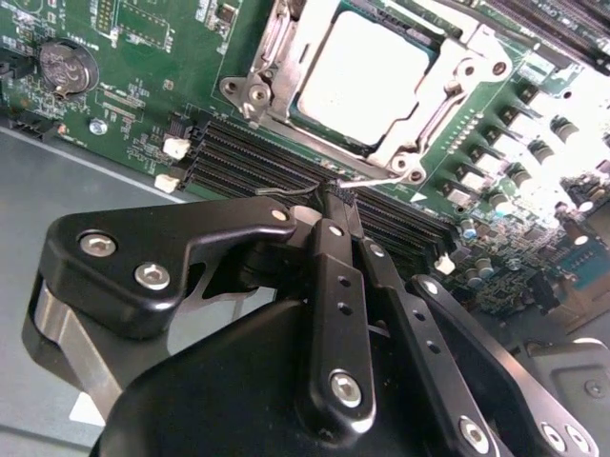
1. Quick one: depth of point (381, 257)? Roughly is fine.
5 in.
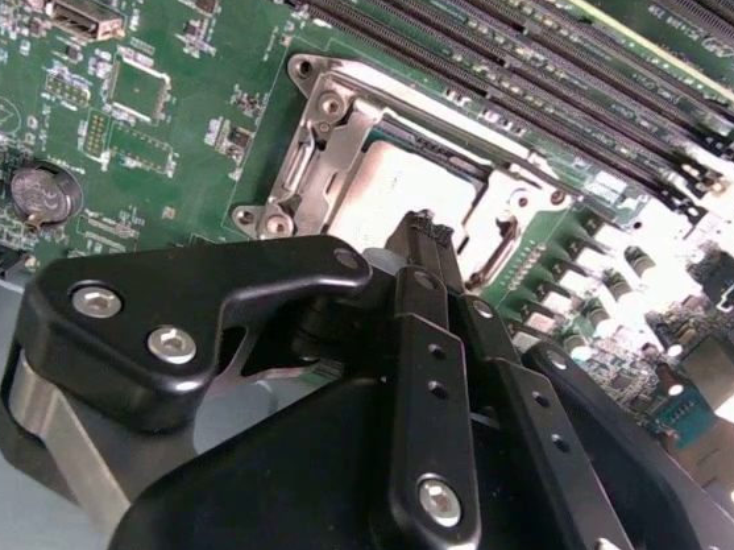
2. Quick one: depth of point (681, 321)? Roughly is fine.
8 in.
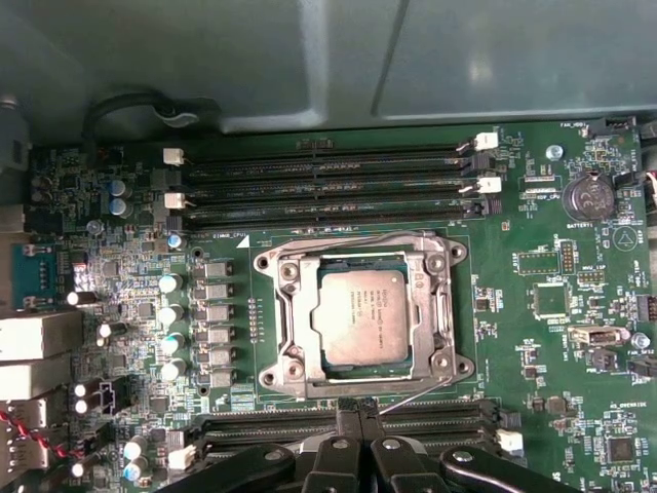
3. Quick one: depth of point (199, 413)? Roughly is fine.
8 in.
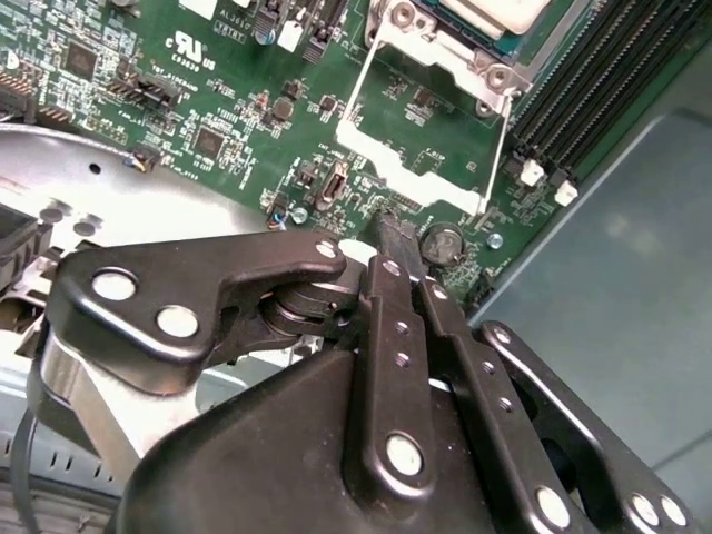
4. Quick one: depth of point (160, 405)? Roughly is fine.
3 in.
